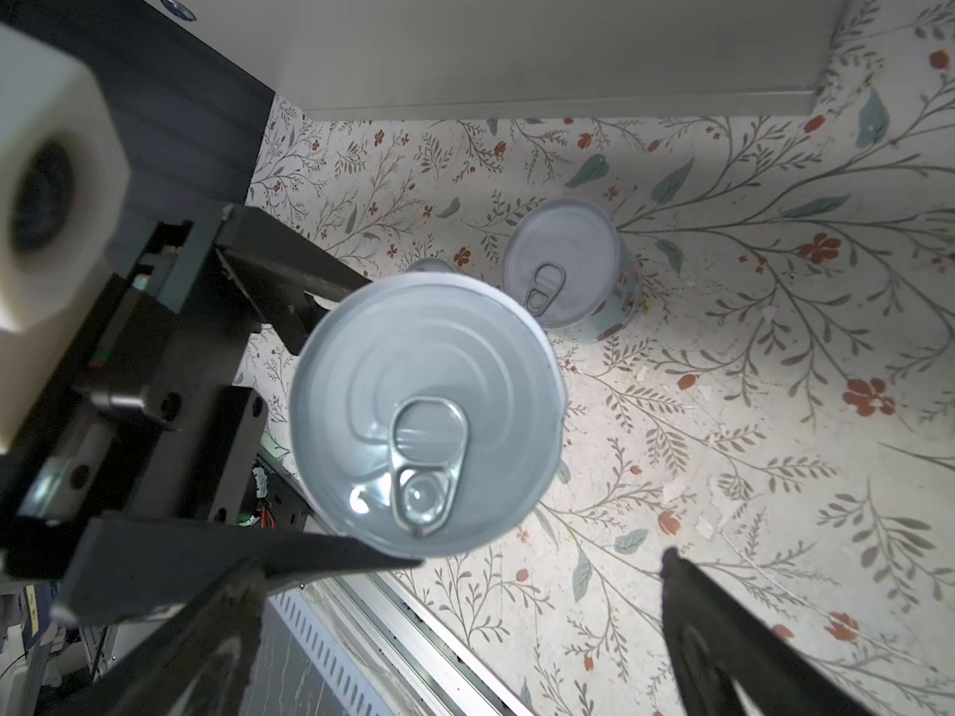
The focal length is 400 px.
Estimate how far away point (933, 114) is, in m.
0.20
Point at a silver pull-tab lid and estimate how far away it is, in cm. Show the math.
Location: (424, 481)
Endpoints: (390, 465), (461, 468)
Span in pixels = √((461 − 390)² + (468 − 465)²) = 71 px
Real span ≈ 1.8 cm
Distance from the camera = focal length × real span / span in pixels = 400 × 1.8 / 71 = 10.1 cm
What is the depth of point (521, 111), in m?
0.34
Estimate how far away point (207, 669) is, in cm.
7.6
